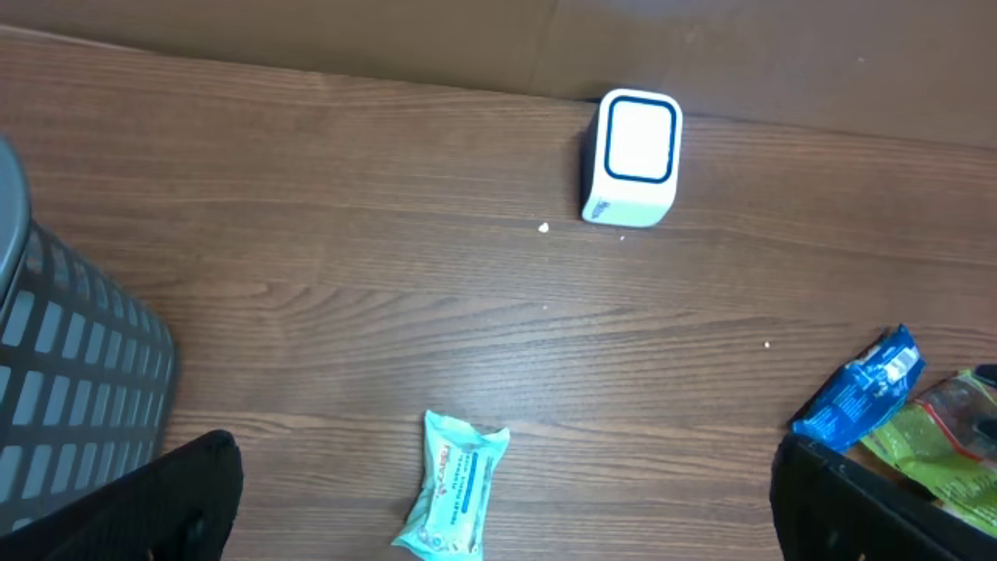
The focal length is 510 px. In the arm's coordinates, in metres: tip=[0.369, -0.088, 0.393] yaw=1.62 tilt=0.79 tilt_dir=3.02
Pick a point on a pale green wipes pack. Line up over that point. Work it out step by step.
Pale green wipes pack: pixel (441, 535)
Going straight down, the gripper lands at: (426, 450)
Gap right in the image: about 0.016 m
Gap up in the image: about -0.067 m
Image right, in the arm's axes = (cos(yaw), sin(yaw)) = (cos(1.62), sin(1.62)) = (-0.049, 0.999)
Image up, in the arm's axes = (-sin(yaw), cos(yaw)) = (-0.999, -0.049)
Move = gap right * image right + gap up * image up = 0.016 * (-0.049, 0.999) + (-0.067) * (-0.999, -0.049) = (0.066, 0.019) m
Target = tip + move = (0.369, -0.088) + (0.066, 0.019) = (0.435, -0.069) m
Length of the move = sqrt(0.066^2 + 0.019^2) = 0.069 m
Already lined up (within 0.02 m)? 0.069 >= 0.02, so no
